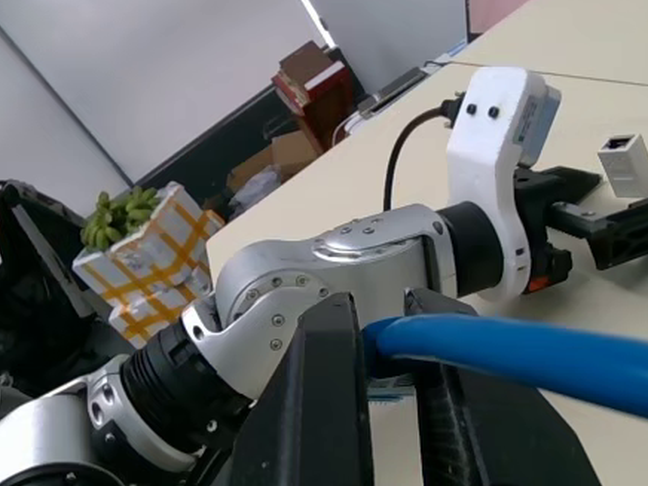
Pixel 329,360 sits 7.3 cm from the camera.
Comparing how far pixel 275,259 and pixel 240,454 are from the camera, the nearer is pixel 240,454.
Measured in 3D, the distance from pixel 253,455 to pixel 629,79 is 47.4 cm.
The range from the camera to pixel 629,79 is 44.4 cm.
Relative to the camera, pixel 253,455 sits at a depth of 6.4 cm.
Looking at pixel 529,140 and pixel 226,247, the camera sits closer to pixel 529,140.
